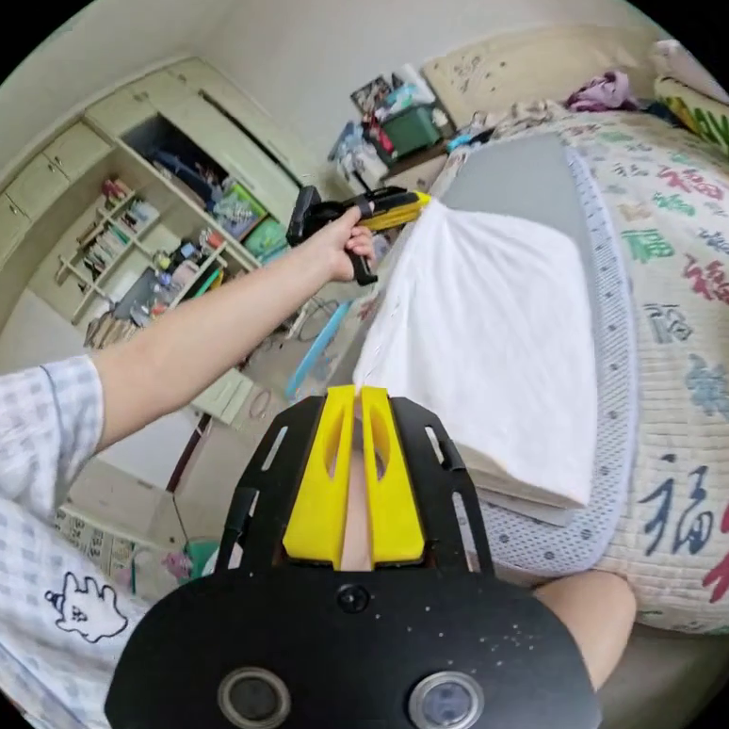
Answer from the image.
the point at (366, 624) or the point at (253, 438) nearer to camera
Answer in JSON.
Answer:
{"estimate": "point at (366, 624)"}
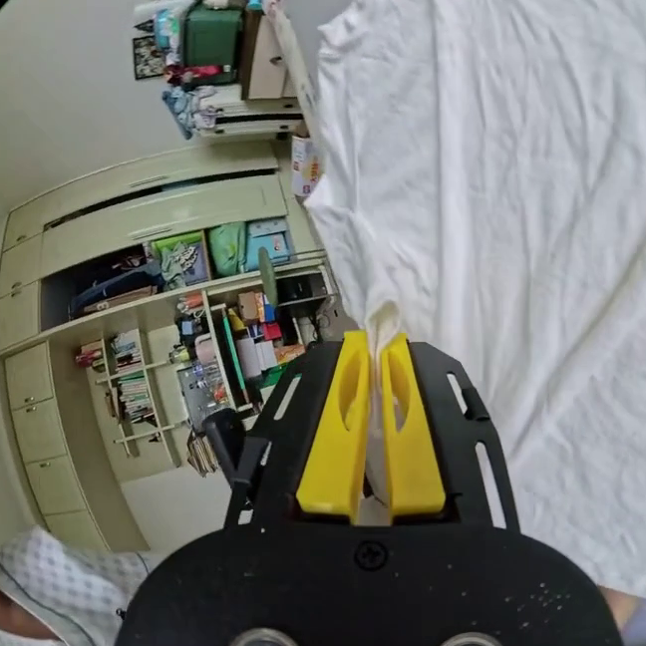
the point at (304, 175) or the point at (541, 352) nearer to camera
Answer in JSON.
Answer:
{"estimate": "point at (541, 352)"}
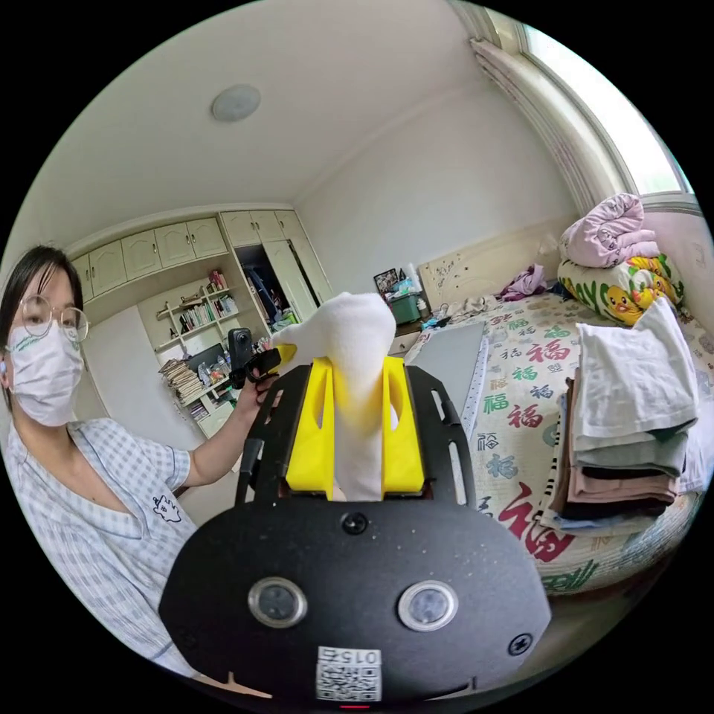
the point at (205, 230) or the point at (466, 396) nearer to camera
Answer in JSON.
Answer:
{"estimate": "point at (466, 396)"}
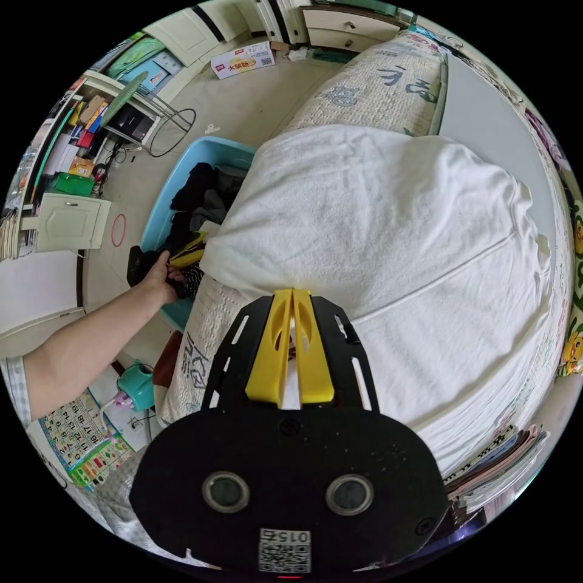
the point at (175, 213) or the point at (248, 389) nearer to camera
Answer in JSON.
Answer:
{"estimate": "point at (248, 389)"}
